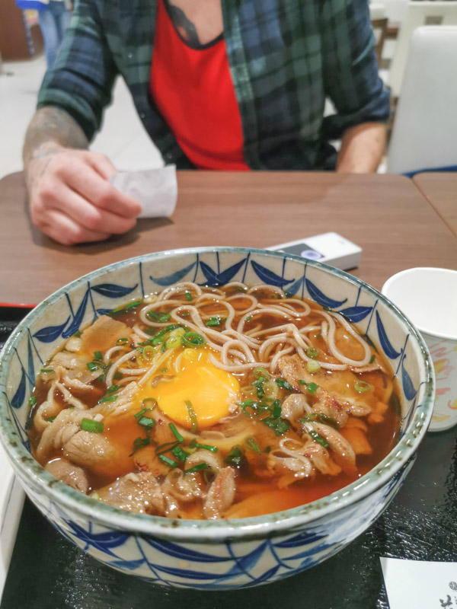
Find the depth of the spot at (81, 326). 36.2 centimeters.
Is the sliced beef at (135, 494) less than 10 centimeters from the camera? No.
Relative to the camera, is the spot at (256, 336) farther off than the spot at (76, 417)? Yes.
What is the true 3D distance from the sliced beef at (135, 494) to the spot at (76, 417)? 6.0 centimeters.
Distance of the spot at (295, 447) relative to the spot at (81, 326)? 15.2 centimeters.
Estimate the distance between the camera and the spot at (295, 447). 29.5 centimeters.
